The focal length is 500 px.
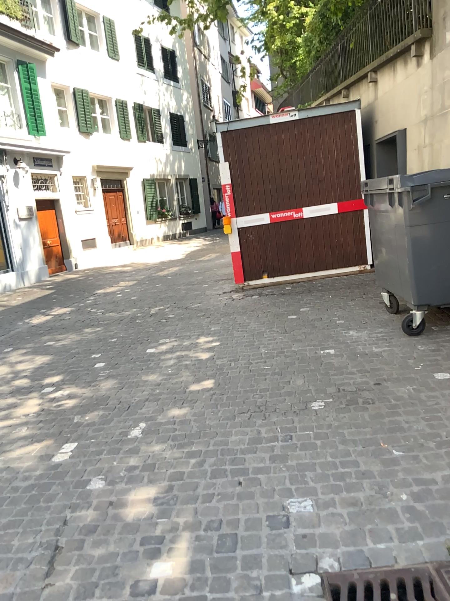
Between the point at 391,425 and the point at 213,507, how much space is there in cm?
114

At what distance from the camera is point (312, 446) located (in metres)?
2.65

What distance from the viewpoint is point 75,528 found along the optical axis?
2.19 m

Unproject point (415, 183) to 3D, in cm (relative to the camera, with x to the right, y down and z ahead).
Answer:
(147, -90, 388)

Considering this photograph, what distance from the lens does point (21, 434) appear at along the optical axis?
3.31 meters

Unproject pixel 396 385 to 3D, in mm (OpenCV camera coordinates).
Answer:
(1125, 569, 3295)

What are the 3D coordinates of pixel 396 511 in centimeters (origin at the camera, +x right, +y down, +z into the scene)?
(70, 88, 206)

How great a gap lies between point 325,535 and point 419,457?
714 mm

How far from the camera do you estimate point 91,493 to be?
2.45m

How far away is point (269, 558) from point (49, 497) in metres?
1.20

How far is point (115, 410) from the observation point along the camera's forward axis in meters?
3.50

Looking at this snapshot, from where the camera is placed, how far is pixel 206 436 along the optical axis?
2.90 m

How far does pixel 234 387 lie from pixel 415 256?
70.7 inches

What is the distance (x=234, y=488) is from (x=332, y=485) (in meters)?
0.46

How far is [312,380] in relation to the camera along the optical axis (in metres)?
3.58

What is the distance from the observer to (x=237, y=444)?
9.09ft

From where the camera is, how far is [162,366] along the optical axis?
441 cm

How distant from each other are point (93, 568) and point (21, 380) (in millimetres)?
2980
